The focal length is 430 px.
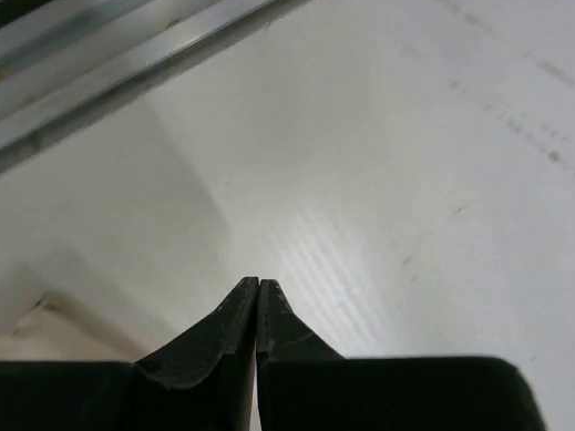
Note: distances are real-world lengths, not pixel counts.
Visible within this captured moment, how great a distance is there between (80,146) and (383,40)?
136 millimetres

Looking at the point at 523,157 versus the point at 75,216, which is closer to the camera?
the point at 75,216

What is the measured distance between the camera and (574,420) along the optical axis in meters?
0.254

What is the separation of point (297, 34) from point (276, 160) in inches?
2.06

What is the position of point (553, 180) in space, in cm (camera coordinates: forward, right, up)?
(22.1, 13.5, 1.8)

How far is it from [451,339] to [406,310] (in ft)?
0.108

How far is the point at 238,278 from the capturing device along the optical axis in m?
0.198

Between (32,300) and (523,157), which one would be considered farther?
(523,157)

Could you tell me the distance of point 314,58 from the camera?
0.188 metres

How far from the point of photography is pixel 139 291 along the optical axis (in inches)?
7.47

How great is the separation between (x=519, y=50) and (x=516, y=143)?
4.2cm

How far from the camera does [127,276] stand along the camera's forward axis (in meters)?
0.188

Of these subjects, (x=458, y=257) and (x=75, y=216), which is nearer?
(x=75, y=216)

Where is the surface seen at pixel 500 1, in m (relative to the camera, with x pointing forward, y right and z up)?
(0.199, 0.095, 0.096)

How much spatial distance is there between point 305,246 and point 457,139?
88mm

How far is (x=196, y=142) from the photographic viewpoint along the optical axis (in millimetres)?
184

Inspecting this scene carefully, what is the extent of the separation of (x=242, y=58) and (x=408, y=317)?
14.6 centimetres

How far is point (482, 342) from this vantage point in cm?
23.1

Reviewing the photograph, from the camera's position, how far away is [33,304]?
0.183 metres

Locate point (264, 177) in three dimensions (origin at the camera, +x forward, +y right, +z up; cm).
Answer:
(19.2, -1.0, 1.6)

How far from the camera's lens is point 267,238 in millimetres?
197
